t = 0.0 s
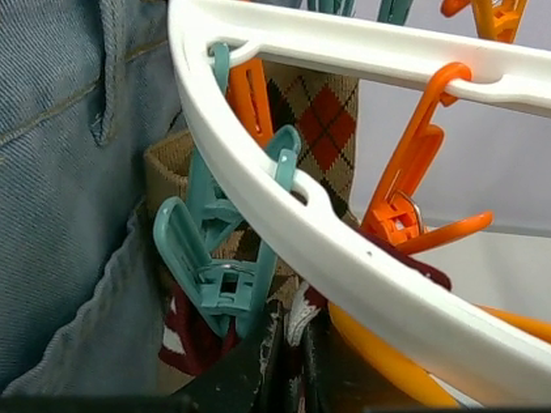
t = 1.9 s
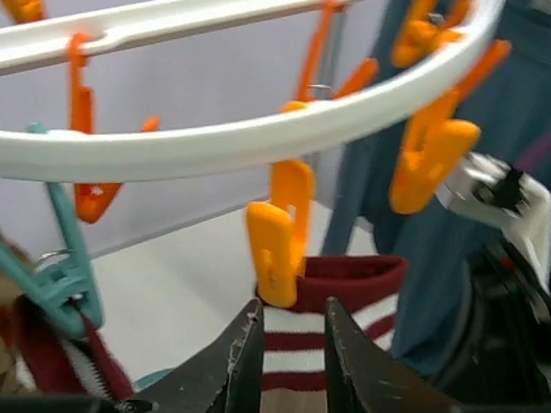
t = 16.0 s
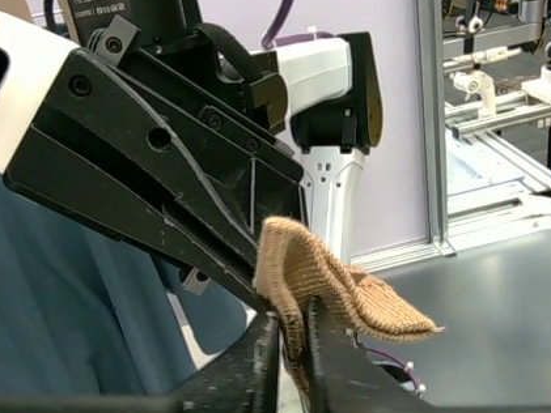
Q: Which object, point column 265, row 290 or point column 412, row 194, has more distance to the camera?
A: Comparing point column 412, row 194 and point column 265, row 290, the more distant object is point column 412, row 194.
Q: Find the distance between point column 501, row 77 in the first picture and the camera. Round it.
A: Point column 501, row 77 in the first picture lies at roughly 5 inches from the camera.
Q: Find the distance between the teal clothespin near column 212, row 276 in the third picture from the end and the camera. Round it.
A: The photo places the teal clothespin near column 212, row 276 in the third picture from the end at a depth of 5 inches.
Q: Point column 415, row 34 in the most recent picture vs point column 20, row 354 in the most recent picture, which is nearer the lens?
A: In the depth comparison of point column 415, row 34 in the most recent picture and point column 20, row 354 in the most recent picture, the closer one is point column 20, row 354 in the most recent picture.
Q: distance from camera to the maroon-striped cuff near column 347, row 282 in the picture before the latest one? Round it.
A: As far as I can tell, the maroon-striped cuff near column 347, row 282 in the picture before the latest one is 8 inches from the camera.
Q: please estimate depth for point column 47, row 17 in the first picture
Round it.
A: The z-distance from the camera to point column 47, row 17 in the first picture is 5 inches.
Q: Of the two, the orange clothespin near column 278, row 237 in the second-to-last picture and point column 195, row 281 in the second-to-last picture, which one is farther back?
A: Seen from the camera, of the orange clothespin near column 278, row 237 in the second-to-last picture and point column 195, row 281 in the second-to-last picture the further one is point column 195, row 281 in the second-to-last picture.
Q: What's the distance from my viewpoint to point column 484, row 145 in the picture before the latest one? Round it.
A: The estimated depth of point column 484, row 145 in the picture before the latest one from the camera is 19 inches.
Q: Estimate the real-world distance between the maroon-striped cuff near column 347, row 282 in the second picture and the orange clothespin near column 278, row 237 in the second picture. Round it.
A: A straight line from the maroon-striped cuff near column 347, row 282 in the second picture to the orange clothespin near column 278, row 237 in the second picture would be 2 inches long.
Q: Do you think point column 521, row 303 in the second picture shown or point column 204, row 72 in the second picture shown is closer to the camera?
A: Of point column 521, row 303 in the second picture shown and point column 204, row 72 in the second picture shown, the one in front from the camera's view is point column 521, row 303 in the second picture shown.
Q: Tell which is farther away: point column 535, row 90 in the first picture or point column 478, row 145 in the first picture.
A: From the camera's viewpoint, the farther of point column 535, row 90 in the first picture and point column 478, row 145 in the first picture is point column 478, row 145 in the first picture.
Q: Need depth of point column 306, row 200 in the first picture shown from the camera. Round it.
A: The depth of point column 306, row 200 in the first picture shown is 4 inches.
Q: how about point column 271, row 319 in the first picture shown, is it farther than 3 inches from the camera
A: yes
